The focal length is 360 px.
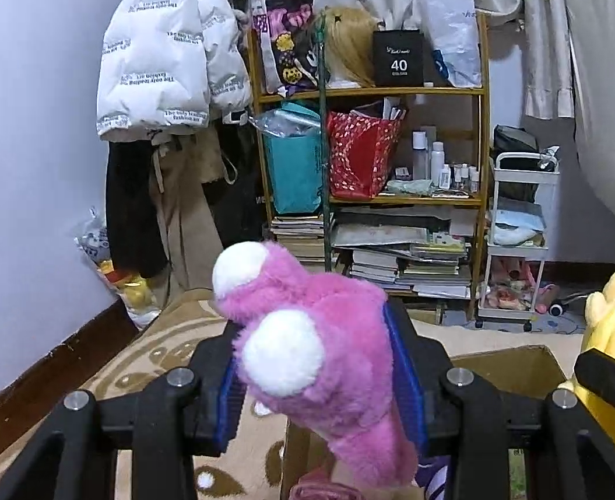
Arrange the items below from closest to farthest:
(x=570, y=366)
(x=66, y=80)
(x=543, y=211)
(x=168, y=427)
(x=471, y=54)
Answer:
1. (x=168, y=427)
2. (x=570, y=366)
3. (x=471, y=54)
4. (x=66, y=80)
5. (x=543, y=211)

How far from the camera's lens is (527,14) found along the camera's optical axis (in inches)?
30.56

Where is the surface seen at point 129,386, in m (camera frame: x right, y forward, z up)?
(-0.256, 0.449, -0.202)

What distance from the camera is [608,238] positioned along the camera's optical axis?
1073 mm

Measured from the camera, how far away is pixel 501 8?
80.4 cm

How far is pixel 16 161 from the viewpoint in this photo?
2.628ft

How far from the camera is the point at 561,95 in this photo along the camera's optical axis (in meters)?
0.787

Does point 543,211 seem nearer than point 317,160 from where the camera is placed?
No

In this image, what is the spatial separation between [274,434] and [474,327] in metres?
0.940

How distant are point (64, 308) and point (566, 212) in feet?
6.084

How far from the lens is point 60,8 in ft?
2.568

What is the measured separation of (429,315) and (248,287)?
114.3 centimetres

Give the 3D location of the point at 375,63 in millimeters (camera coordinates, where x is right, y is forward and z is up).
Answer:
(192, 911, 525)

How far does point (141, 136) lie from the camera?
832mm

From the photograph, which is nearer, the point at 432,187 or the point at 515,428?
the point at 515,428

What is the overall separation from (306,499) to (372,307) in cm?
14.8

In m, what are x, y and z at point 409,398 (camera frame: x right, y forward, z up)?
(0.025, 0.082, -0.038)

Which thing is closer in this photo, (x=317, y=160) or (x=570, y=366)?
(x=570, y=366)

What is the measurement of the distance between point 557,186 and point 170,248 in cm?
139.3

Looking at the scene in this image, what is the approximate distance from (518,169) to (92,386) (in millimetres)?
1078

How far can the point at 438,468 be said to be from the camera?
269mm

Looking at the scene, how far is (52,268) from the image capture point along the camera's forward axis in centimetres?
96.9

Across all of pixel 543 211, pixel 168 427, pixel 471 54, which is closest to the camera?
pixel 168 427
